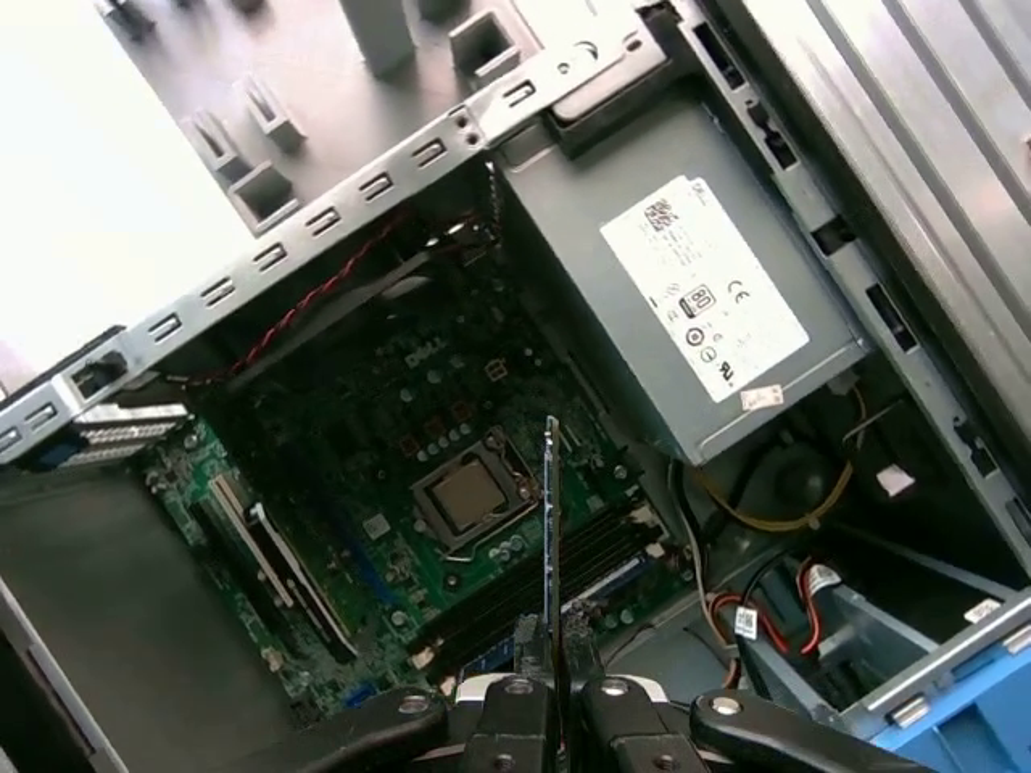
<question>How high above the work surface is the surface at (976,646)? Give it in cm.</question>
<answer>16.2</answer>
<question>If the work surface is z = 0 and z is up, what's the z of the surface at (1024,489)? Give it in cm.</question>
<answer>16.5</answer>
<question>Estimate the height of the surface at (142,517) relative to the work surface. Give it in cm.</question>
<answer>2.9</answer>
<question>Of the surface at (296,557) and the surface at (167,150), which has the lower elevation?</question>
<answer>surface at (167,150)</answer>
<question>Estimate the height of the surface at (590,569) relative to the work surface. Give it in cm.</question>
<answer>2.3</answer>
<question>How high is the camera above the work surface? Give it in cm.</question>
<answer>38.9</answer>
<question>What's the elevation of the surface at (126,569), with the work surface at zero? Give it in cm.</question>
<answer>6.5</answer>
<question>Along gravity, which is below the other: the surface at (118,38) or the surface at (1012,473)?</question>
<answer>surface at (118,38)</answer>
